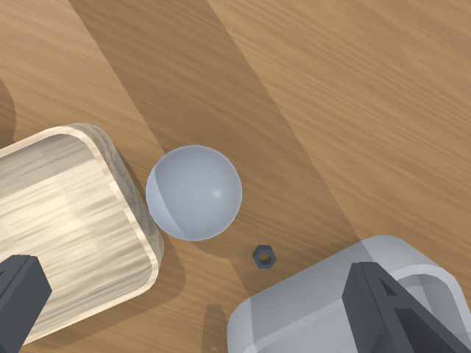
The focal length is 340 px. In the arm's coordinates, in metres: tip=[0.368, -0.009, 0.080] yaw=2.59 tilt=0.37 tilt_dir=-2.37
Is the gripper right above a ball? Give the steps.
Ball: at (193, 193)
Where the gripper would land: (198, 209)
Gap right in the picture ~ -0.002 m
Gap up in the picture ~ 0.007 m
Picture right, in the arm's axes = (cos(yaw), sin(yaw)) = (cos(2.59), sin(2.59)) = (-0.852, 0.524)
Picture up, in the arm's axes = (-sin(yaw), cos(yaw)) = (-0.524, -0.852)
Move = gap right * picture right + gap up * picture up = -0.002 * (-0.852, 0.524) + 0.007 * (-0.524, -0.852) = (-0.002, -0.007) m
New position = tip + move = (0.368, -0.009) + (-0.002, -0.007) = (0.366, -0.016) m
Length of the move = sqrt((-0.002)**2 + (-0.007)**2) = 0.007 m
Lined up (within 0.02 m)? 0.007 < 0.02, so yes
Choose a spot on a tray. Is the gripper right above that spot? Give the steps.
Tray: at (76, 223)
Where the gripper would land: (198, 209)
Gap right in the picture ~ -0.070 m
Gap up in the picture ~ -0.023 m
Picture right, in the arm's axes = (cos(yaw), sin(yaw)) = (cos(2.59), sin(2.59)) = (-0.852, 0.524)
Picture up, in the arm's axes = (-sin(yaw), cos(yaw)) = (-0.524, -0.852)
Move = gap right * picture right + gap up * picture up = -0.070 * (-0.852, 0.524) + (-0.023) * (-0.524, -0.852) = (0.072, -0.017) m
New position = tip + move = (0.368, -0.009) + (0.072, -0.017) = (0.440, -0.026) m
Length of the move = sqrt(0.072**2 + (-0.017)**2) = 0.074 m
Lined up (within 0.02 m)? 0.074 >= 0.02, so no
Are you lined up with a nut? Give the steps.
Nut: at (266, 262)
Where the gripper would land: (198, 209)
Gap right in the picture ~ 0.043 m
Gap up in the picture ~ -0.050 m
Picture right, in the arm's axes = (cos(yaw), sin(yaw)) = (cos(2.59), sin(2.59)) = (-0.852, 0.524)
Picture up, in the arm's axes = (-sin(yaw), cos(yaw)) = (-0.524, -0.852)
Move = gap right * picture right + gap up * picture up = 0.043 * (-0.852, 0.524) + (-0.050) * (-0.524, -0.852) = (-0.010, 0.065) m
New position = tip + move = (0.368, -0.009) + (-0.010, 0.065) = (0.358, 0.056) m
Length of the move = sqrt((-0.010)**2 + 0.065**2) = 0.066 m
Lined up (within 0.02 m)? 0.066 >= 0.02, so no
